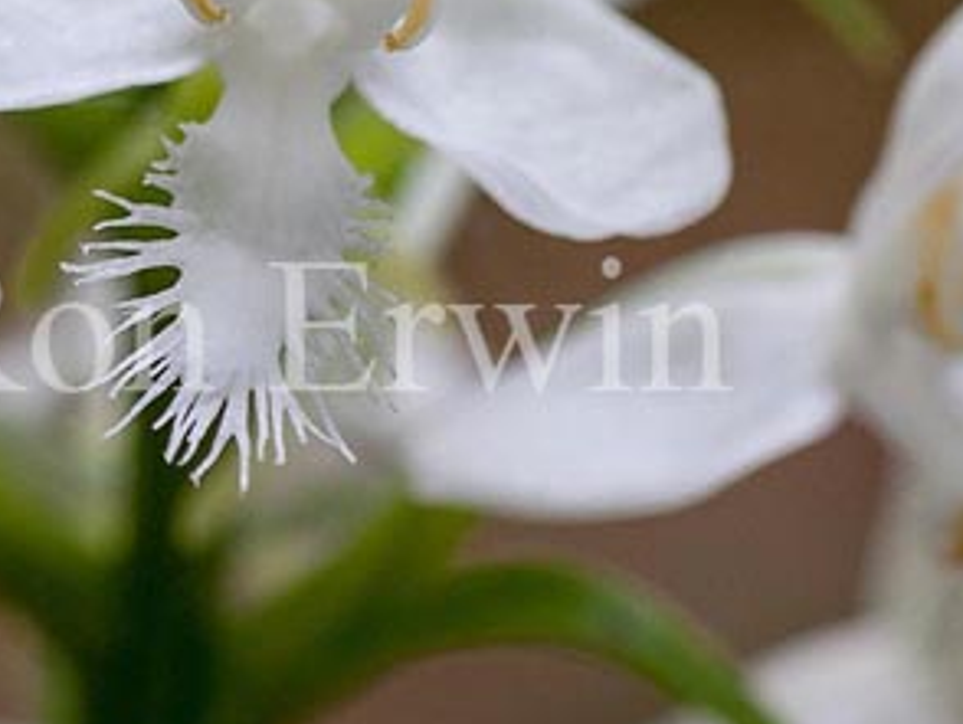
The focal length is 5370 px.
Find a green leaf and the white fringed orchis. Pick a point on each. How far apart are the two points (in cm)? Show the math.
Green leaf: pixel (499, 617), depth: about 12.9 cm
White fringed orchis: pixel (286, 31), depth: about 11.6 cm
Offset in the image plane: about 1.5 cm
Depth offset = 12.9 - 11.6 = 1.3 cm
Straight-line distance = sqrt(offset in the image plane^2 + depth offset^2) = sqrt(1.5^2 + 1.3^2) = 2.0 cm
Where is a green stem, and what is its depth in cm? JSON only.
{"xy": [168, 715], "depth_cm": 13.4}
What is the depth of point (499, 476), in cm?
12.8
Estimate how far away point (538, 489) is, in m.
0.13
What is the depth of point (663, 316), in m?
0.13
